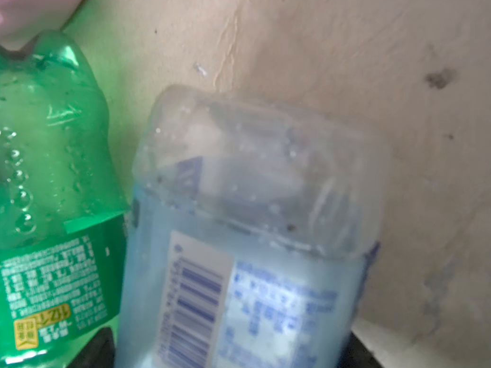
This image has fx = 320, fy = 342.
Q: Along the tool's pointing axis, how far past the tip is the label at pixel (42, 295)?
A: 1.3 centimetres
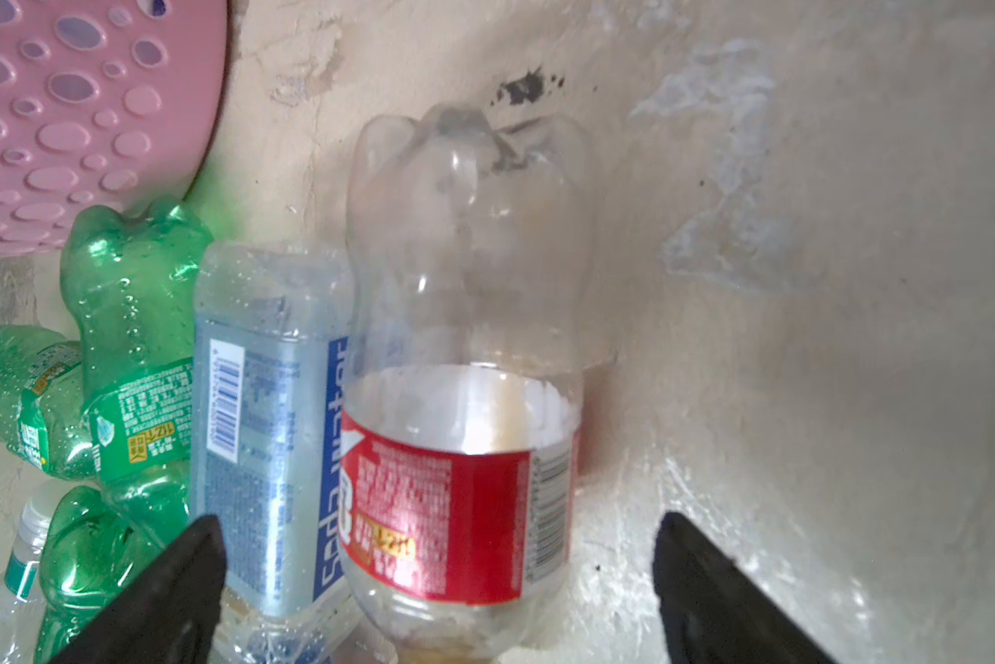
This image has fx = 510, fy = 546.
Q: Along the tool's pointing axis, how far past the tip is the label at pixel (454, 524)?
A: 1.1 centimetres
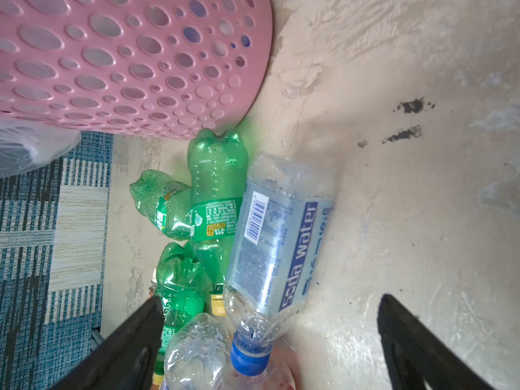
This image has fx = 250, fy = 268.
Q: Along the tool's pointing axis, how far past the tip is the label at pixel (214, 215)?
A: 11.5 centimetres
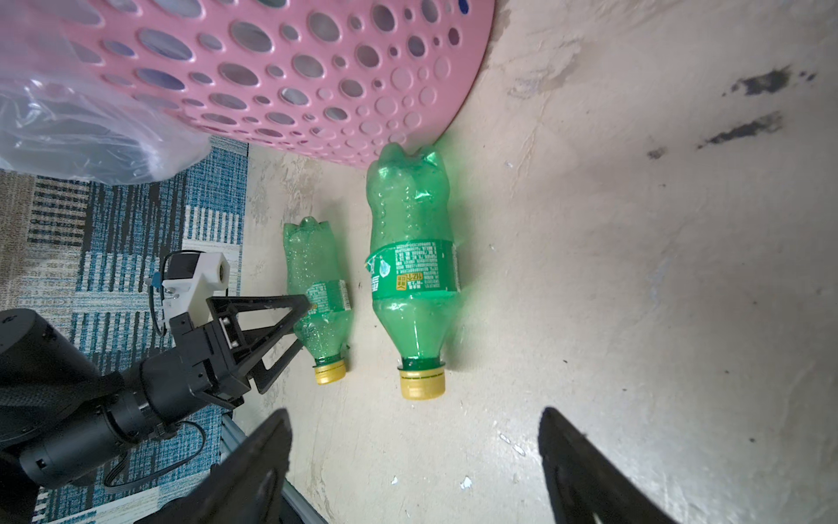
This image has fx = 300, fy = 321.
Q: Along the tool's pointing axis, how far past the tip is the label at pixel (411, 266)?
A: 9.9 centimetres
